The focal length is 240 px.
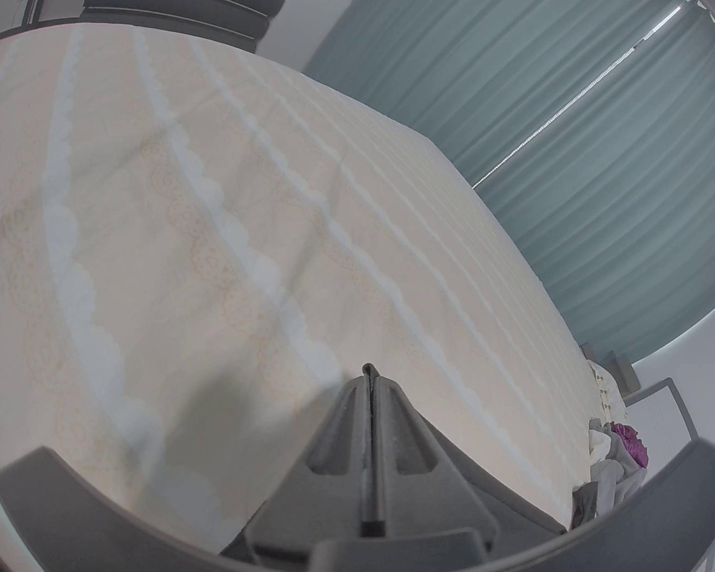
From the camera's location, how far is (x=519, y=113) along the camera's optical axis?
897 millimetres

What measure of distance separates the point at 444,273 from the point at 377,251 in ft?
0.330

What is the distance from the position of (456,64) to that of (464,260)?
145.1 cm

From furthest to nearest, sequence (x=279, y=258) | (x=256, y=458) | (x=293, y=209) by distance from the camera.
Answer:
(x=293, y=209)
(x=279, y=258)
(x=256, y=458)

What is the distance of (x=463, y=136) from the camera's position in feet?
3.649

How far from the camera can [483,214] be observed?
0.710 meters

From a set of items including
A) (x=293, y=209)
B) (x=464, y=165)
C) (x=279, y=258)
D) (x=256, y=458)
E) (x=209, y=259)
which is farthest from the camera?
(x=464, y=165)

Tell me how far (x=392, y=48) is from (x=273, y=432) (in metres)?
1.902

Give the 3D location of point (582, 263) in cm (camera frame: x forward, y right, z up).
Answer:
(100.1, 128.2, 9.7)

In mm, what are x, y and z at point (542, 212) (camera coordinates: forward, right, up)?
(1038, 1023, 387)

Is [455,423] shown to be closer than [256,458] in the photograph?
No

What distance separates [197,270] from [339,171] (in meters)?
0.179

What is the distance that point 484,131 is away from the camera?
1039 mm

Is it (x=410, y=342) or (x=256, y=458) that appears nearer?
(x=256, y=458)

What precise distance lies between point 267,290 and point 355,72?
1.911 metres

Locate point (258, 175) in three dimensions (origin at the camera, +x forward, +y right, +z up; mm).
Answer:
(149, -71, 76)

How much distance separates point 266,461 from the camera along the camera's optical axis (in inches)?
3.02

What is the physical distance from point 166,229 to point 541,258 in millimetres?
1550

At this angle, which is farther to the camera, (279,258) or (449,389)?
(449,389)

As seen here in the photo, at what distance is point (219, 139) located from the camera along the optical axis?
0.140 metres

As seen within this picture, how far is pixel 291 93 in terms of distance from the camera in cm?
26.7

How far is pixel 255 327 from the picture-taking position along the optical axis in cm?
10.1

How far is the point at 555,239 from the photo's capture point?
41.20 inches
